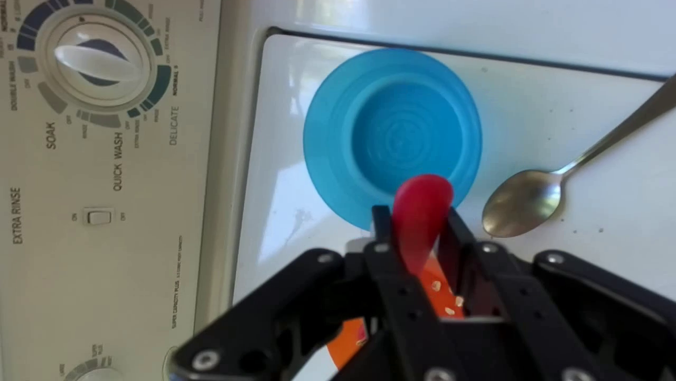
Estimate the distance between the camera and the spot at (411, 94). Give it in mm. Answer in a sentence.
In camera coordinates, the spot at (411, 94) has a depth of 273mm.
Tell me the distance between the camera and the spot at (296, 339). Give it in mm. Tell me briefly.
From the lens, the spot at (296, 339) is about 103mm away.
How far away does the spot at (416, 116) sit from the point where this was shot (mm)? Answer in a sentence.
In this image, the depth of the spot at (416, 116) is roughly 276mm.
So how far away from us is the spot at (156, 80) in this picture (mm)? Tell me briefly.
The camera is separated from the spot at (156, 80) by 302mm.
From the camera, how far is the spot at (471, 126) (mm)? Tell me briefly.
The spot at (471, 126) appears at a camera distance of 257mm.
